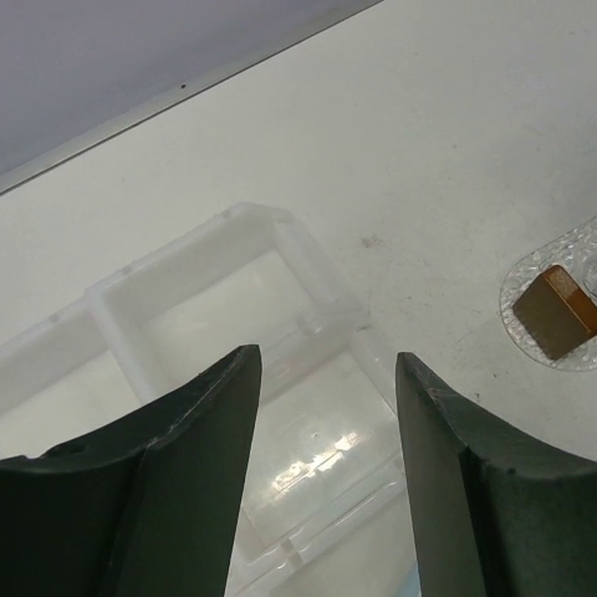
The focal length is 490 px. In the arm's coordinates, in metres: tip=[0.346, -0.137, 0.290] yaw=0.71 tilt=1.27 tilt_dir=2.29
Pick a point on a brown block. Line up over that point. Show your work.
Brown block: pixel (556, 310)
Where the gripper would land: (347, 450)
Error right in the picture ≈ 0.160 m
Error up in the picture ≈ 0.099 m
Picture right, in the arm's axes = (cos(yaw), sin(yaw)) = (cos(0.71), sin(0.71)) = (0.758, 0.652)
Picture up, in the arm's axes = (-sin(yaw), cos(yaw)) = (-0.652, 0.758)
Move = error right · picture right + error up · picture up = 0.160 · (0.758, 0.652) + 0.099 · (-0.652, 0.758) = (0.057, 0.179) m
New position = tip + move = (0.346, -0.137) + (0.057, 0.179) = (0.403, 0.042) m
Distance to move = √(0.057² + 0.179²) = 0.188 m
Already lined up (within 0.02 m)? 0.188 ≥ 0.02, so no
